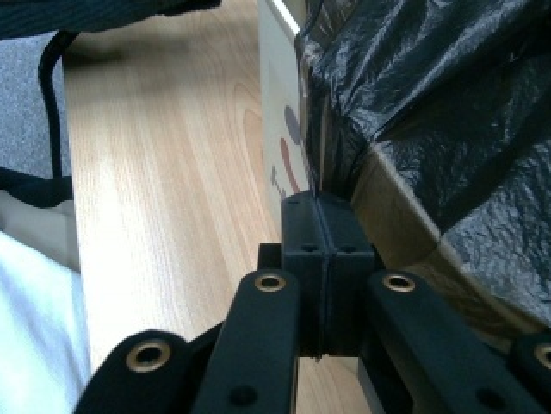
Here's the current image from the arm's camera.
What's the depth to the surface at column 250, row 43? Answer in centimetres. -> Depth: 31.7 centimetres.
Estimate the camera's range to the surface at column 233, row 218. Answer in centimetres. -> Close to 23.4 centimetres.
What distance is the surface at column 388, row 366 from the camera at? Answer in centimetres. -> 6.9 centimetres or so.
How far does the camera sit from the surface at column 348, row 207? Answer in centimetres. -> Its depth is about 9.9 centimetres.
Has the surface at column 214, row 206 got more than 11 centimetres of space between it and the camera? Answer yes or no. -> yes
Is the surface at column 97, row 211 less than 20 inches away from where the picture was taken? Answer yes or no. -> yes
